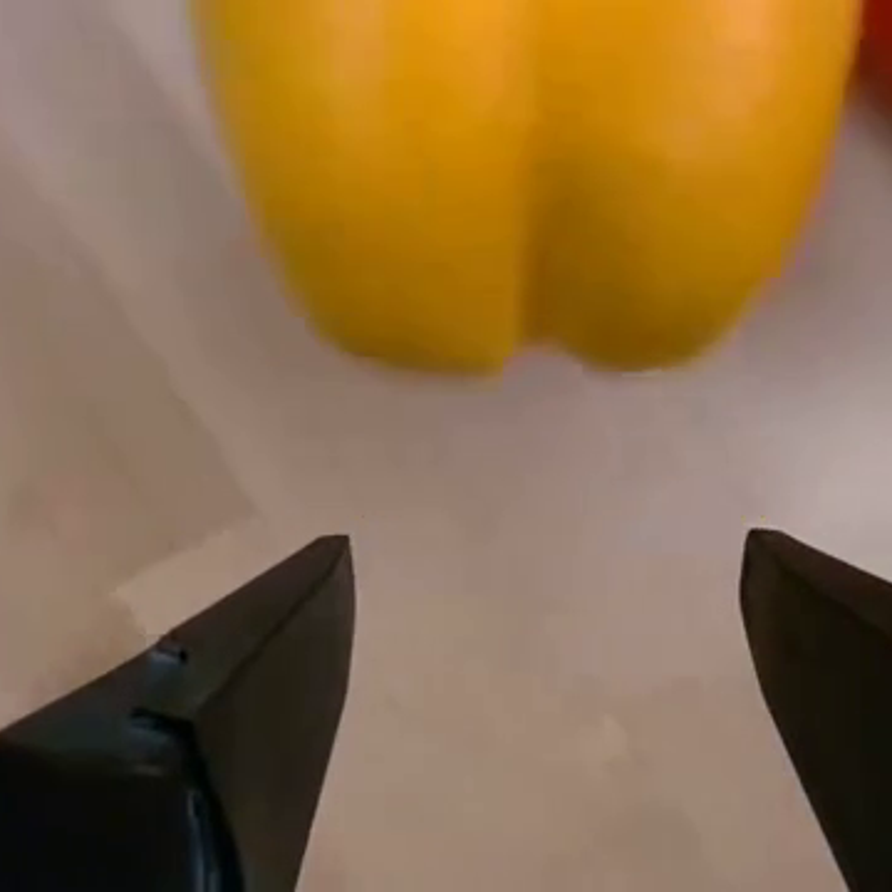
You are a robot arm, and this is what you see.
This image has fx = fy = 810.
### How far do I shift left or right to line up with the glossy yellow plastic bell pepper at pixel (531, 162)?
3 mm left.

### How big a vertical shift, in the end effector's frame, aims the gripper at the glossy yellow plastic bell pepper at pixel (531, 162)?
55 mm up.

